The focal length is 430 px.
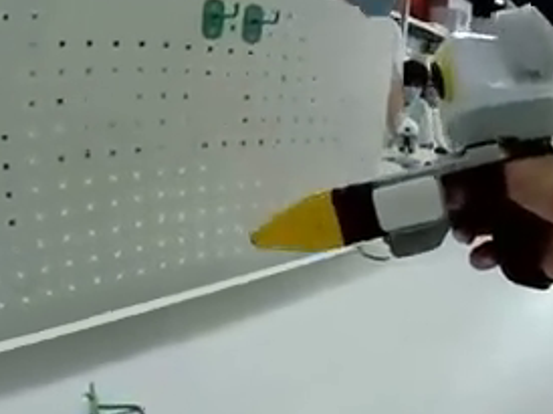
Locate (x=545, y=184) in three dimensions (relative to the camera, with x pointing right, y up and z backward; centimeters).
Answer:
(12.9, 1.4, -17.7)

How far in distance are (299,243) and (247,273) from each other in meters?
0.34

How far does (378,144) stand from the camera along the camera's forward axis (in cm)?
64.9

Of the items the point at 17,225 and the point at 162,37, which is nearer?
the point at 17,225

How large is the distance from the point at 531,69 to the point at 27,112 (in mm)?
368

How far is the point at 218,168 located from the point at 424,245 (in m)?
0.30

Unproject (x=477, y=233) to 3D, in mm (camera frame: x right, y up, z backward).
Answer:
(117, -13, -229)

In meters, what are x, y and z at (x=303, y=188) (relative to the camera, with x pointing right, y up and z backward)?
(0.036, 0.024, -0.566)

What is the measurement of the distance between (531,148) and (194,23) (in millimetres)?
335

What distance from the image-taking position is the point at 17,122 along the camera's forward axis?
1.024 ft

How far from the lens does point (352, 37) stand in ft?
1.80

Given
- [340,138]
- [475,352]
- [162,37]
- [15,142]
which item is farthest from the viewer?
[340,138]

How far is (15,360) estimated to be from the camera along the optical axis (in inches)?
13.04

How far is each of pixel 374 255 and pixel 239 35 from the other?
1.302ft

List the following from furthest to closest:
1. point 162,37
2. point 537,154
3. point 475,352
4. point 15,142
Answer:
point 475,352 → point 162,37 → point 15,142 → point 537,154

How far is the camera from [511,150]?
0.18 m

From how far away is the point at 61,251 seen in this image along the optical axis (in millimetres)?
369

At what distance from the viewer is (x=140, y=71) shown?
380 millimetres

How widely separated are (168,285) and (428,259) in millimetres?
426

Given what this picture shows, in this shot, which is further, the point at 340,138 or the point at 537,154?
the point at 340,138

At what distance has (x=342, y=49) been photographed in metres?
0.54

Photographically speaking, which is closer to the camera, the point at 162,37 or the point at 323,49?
the point at 162,37

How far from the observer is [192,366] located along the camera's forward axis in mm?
362
